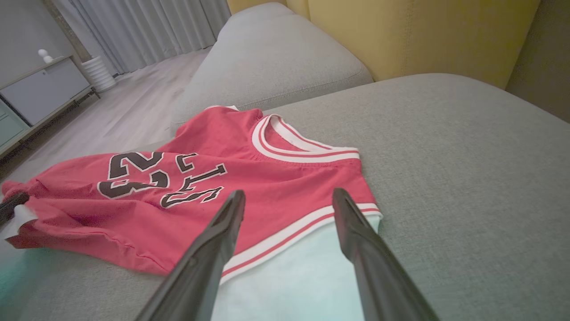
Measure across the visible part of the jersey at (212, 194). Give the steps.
Physical span ~ 32.1 cm
Opposite edges: (64, 249), (342, 147)
Span in pixels = sqrt((342 - 64)**2 + (249 - 147)**2) = 296 px
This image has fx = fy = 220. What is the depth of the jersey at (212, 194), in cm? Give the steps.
Distance from the camera = focal length * physical span / span in pixels = 220 * 32.1 / 296 = 23.9 cm
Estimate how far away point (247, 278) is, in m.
0.17
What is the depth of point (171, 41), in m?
3.12
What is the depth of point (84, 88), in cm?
230.7
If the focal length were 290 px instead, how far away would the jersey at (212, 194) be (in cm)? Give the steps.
Distance from the camera = focal length * physical span / span in pixels = 290 * 32.1 / 296 = 31.4 cm
